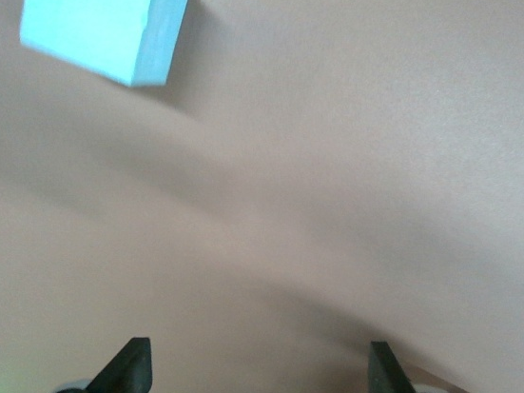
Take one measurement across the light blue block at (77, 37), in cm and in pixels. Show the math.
True span ~ 8.3 cm
Edges: (20, 37), (177, 37)
Span in the image = 177 - 20 = 157 px
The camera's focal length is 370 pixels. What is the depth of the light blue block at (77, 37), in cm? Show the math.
Distance = focal length * true span / span in the image = 370 * 8.3 / 157 = 19.6 cm
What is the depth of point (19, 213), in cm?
28.1
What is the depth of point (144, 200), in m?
0.278
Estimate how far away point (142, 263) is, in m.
0.297
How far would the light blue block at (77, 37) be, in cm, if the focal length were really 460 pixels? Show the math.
Distance = focal length * true span / span in the image = 460 * 8.3 / 157 = 24.3 cm
